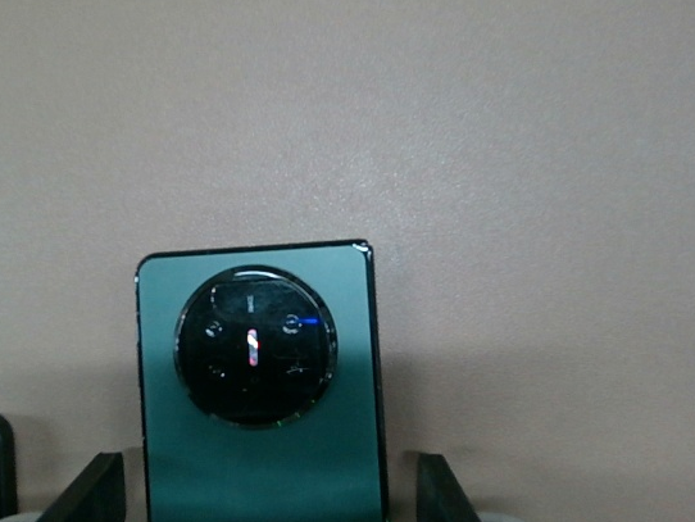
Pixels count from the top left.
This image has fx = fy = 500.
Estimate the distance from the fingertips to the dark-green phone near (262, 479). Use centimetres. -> 2.6 cm
